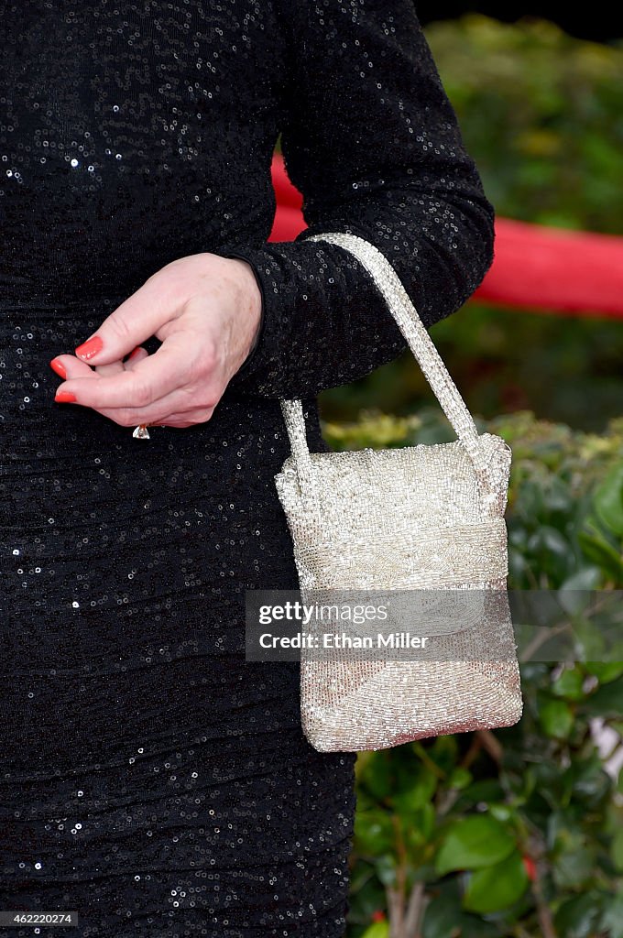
<question>Along whichever side is longest, how long is the silver beaded handbag (cm)? Reply in plain English.</question>
<answer>Estimated 29.1 centimetres.</answer>
<question>Let me know the depth of the handbag strap. Report lengths in cm. Reply in plain English.</question>
<answer>Roughly 95.5 centimetres.</answer>
<question>What's the z-distance of the silver beaded handbag from the camera (cm)? Reply in plain English.</question>
<answer>Close to 95.3 centimetres.</answer>
<question>will need to grip the silver beaded handbag, how wide is it
Report lengths in cm. Reply in plain English.</question>
<answer>I'd estimate 12.1 centimetres.</answer>
